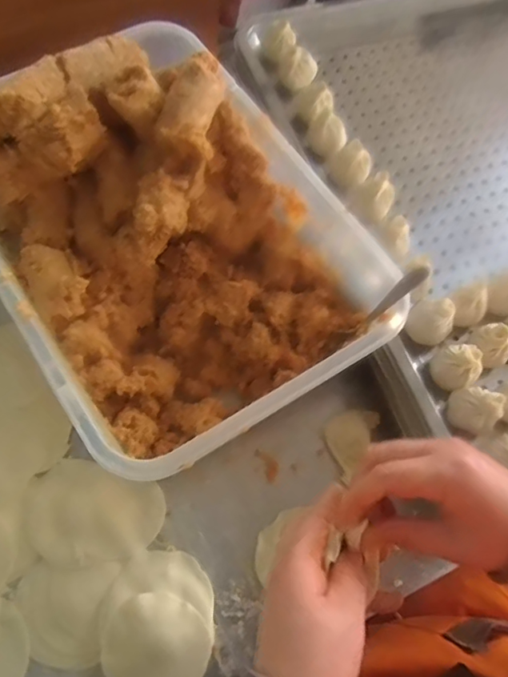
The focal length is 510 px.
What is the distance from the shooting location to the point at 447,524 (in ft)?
0.97

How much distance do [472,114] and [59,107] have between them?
45.2 centimetres

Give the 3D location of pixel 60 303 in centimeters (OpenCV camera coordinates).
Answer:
(-16.2, -2.8, 42.2)

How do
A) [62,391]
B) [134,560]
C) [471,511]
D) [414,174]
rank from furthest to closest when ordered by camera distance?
1. [414,174]
2. [134,560]
3. [62,391]
4. [471,511]

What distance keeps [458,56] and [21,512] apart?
691 millimetres

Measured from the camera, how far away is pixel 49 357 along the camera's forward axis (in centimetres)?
36.2

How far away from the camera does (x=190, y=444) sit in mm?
348

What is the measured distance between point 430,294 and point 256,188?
19.2 cm

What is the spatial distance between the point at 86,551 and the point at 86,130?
356mm

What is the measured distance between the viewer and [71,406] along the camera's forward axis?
348 mm

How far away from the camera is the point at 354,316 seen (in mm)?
467

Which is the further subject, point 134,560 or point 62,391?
point 134,560

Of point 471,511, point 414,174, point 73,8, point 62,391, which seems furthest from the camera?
point 73,8

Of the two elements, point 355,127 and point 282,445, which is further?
point 355,127

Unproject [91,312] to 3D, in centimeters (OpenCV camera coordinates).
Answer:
(-14.6, -2.2, 45.3)

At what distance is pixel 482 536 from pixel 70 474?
33.1 centimetres

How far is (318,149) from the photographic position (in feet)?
1.79

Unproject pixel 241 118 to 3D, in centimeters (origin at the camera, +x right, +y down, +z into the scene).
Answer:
(-1.2, -19.2, 47.1)

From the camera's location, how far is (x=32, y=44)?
939mm

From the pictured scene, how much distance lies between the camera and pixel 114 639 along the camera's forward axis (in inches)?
14.81

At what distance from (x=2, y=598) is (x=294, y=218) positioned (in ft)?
1.36

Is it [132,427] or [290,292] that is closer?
[132,427]

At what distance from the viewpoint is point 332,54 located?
2.078ft
